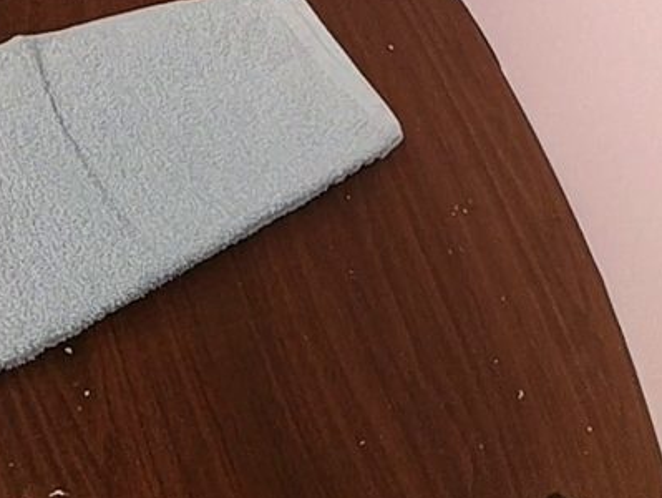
The picture puts the point at x=468, y=427 at a depth of 338 mm.
The vector from the point at x=599, y=249 to the point at x=468, y=427 has a length of 230 mm.
The depth of the point at x=251, y=32 is 349 mm.
The nearer to the camera, of the point at x=214, y=55 and the point at x=472, y=107, is the point at x=214, y=55.
